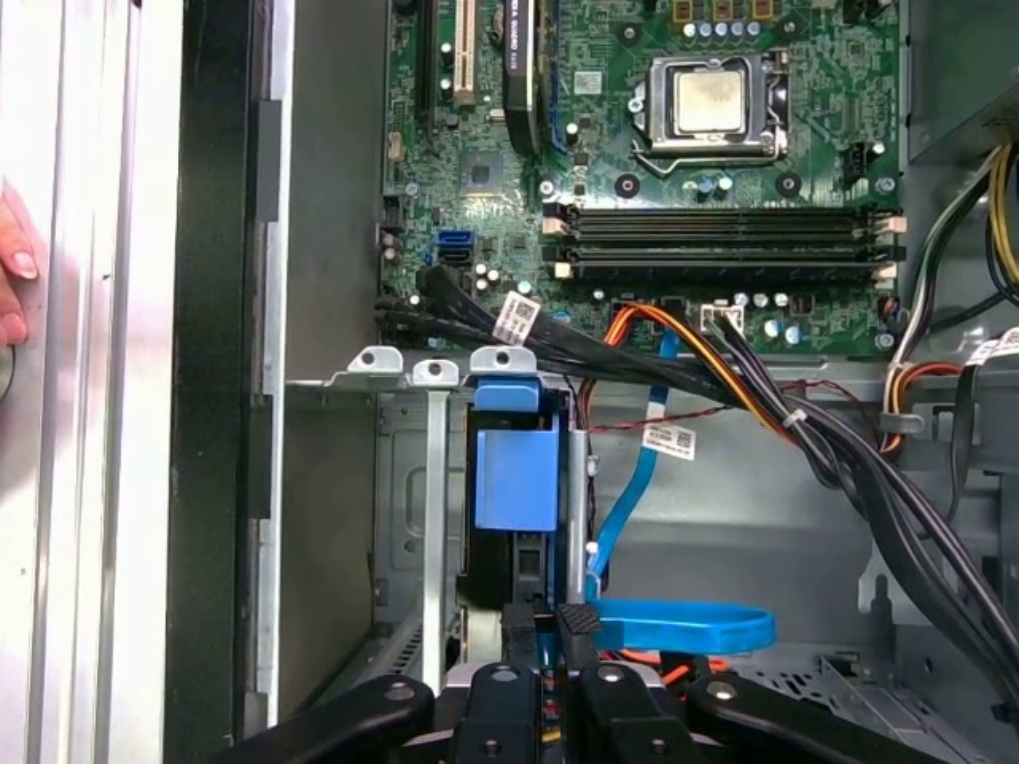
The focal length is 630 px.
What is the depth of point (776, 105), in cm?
29.8
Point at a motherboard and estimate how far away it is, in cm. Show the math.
Position in the image: (688, 158)
Edges: (386, 179), (898, 179)
Apparent span = 898 - 386 = 512 px
True span: about 24.7 cm
Distance from the camera = focal length * true span / apparent span = 630 * 24.7 / 512 = 30.4 cm
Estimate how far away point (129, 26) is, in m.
0.36
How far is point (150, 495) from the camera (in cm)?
35.0
